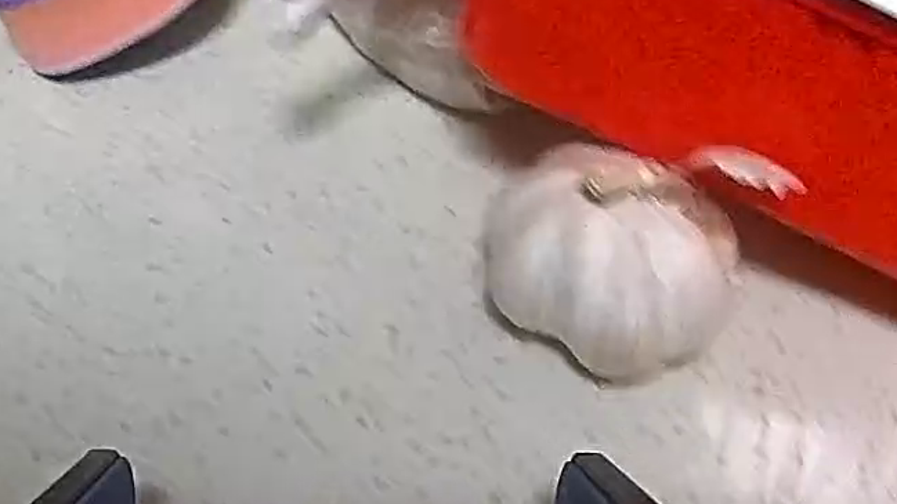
**Is the garlic bulb too wide for the robot's fingers, which open to 2.7 centimeters? (yes/no)**
Yes

**Which way does the garlic bulb need to move, left or right, to be horizontally centred in the photo?**
Left

